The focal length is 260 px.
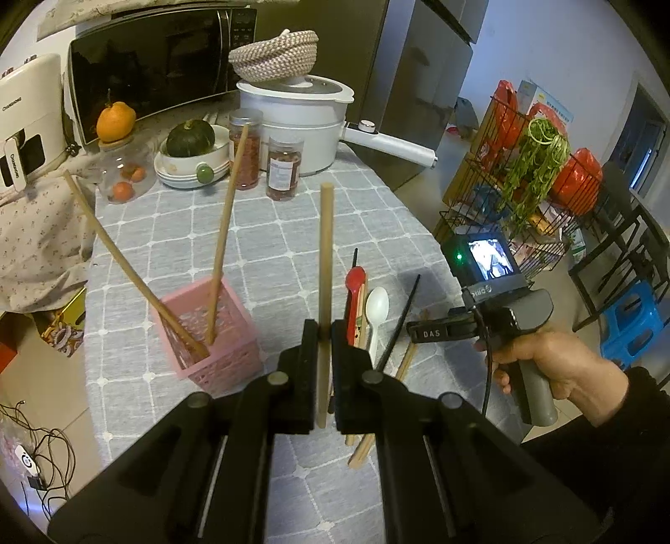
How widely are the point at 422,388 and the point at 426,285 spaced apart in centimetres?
16.5

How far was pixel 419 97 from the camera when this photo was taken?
65.7 cm

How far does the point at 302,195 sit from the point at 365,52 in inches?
16.80

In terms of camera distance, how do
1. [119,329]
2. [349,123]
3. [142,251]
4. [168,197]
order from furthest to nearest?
1. [349,123]
2. [168,197]
3. [142,251]
4. [119,329]

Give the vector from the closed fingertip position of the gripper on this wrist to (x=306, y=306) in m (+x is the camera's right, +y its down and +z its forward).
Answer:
(-0.021, 0.020, 0.196)

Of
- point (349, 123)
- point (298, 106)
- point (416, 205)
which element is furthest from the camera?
point (416, 205)

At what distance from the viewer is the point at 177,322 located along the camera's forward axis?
0.20 m

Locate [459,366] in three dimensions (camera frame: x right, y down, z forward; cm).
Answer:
(18.2, 13.8, 29.1)

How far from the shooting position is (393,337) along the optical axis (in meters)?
0.31

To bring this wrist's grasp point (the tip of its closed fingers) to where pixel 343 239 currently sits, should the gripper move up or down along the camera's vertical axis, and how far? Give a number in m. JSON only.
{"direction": "up", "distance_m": 0.074}

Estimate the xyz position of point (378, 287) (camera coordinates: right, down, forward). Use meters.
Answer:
(0.075, 0.033, 0.345)

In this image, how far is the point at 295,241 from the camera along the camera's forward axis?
395mm

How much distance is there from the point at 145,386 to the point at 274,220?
315 millimetres

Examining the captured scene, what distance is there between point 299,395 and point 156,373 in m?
0.26

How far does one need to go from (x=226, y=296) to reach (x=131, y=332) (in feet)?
0.55

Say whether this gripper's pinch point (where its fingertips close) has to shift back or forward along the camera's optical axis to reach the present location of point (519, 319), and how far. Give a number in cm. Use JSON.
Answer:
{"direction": "forward", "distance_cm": 2.9}

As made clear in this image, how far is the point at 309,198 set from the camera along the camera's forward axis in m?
0.47

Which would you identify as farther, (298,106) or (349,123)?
(349,123)

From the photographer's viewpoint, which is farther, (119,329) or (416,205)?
(416,205)

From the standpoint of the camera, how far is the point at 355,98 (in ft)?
1.90

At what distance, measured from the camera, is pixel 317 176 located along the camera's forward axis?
1.689ft

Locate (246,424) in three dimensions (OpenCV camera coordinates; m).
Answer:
(-0.020, 0.042, 0.055)

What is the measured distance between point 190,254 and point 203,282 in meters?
0.16

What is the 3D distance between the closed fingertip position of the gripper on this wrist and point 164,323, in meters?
0.15

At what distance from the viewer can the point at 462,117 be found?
2005mm

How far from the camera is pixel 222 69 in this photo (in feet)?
1.45

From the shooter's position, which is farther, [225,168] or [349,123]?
[349,123]
